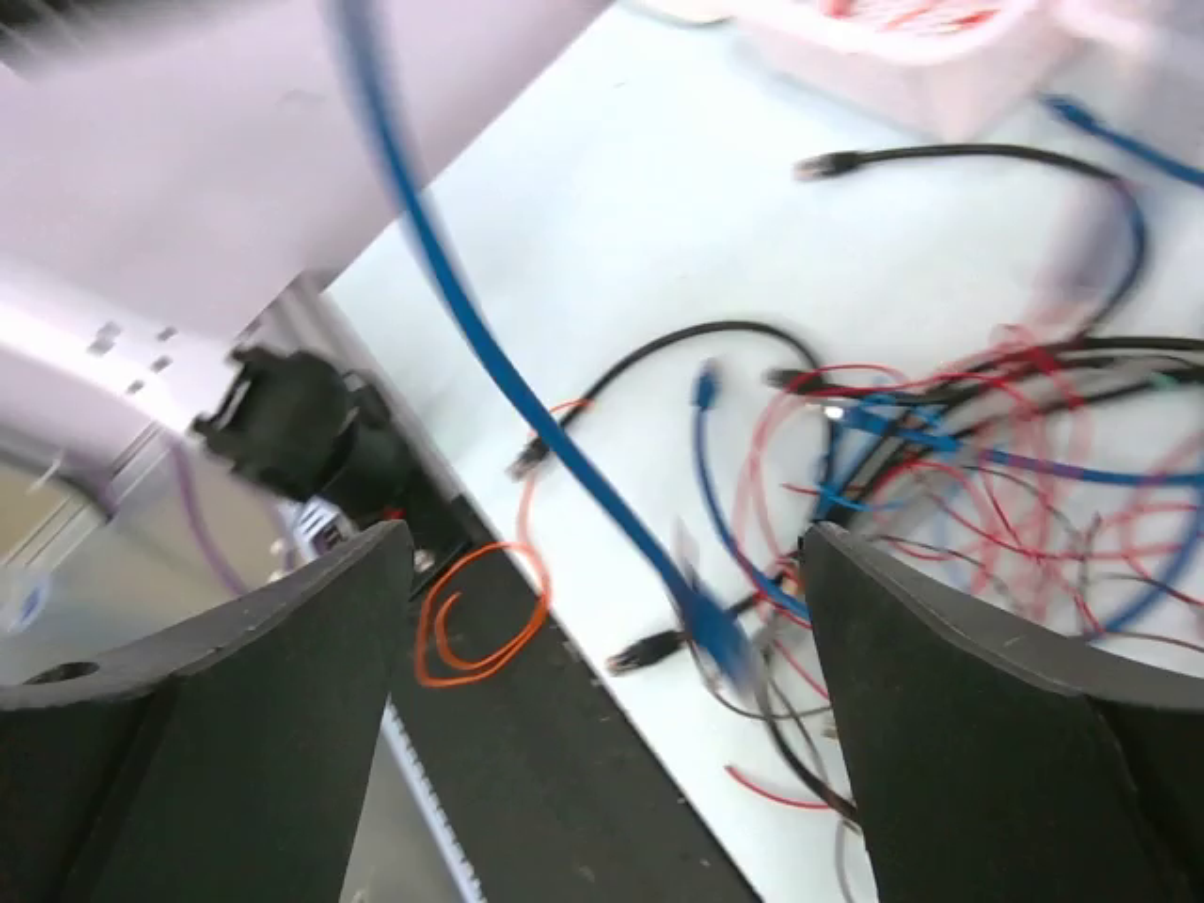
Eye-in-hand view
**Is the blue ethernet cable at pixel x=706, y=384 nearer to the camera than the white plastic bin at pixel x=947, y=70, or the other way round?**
white plastic bin

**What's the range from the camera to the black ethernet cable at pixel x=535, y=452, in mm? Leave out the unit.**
488

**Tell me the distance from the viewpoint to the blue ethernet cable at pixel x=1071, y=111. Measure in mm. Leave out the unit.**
418

